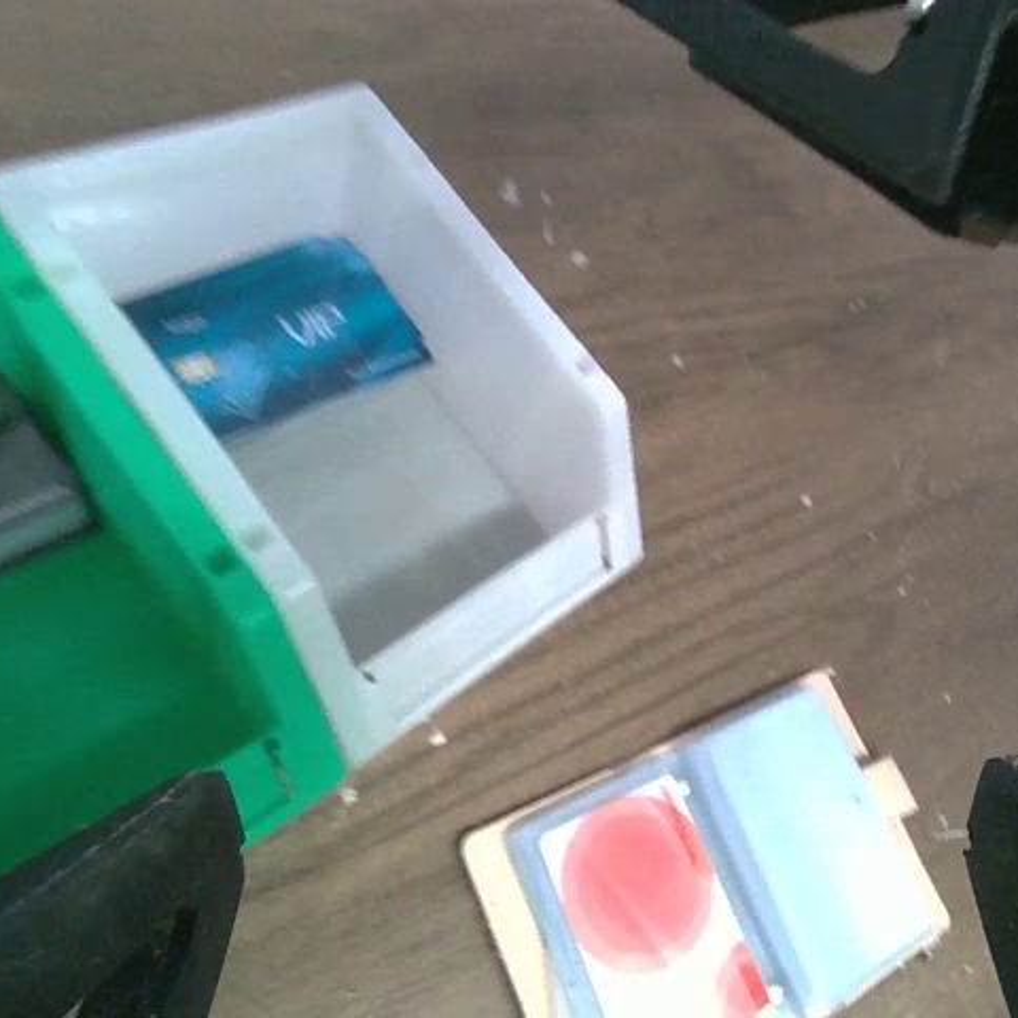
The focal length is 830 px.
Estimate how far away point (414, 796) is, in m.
0.27
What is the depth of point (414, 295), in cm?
30.2
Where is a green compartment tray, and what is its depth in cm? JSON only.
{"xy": [117, 662], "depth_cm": 24.7}
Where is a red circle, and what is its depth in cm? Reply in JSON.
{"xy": [637, 879], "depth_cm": 27.1}
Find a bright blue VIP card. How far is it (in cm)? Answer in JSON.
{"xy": [264, 338], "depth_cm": 28.1}
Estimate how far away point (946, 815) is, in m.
0.33
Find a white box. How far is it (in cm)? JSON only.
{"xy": [414, 550], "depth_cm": 29.9}
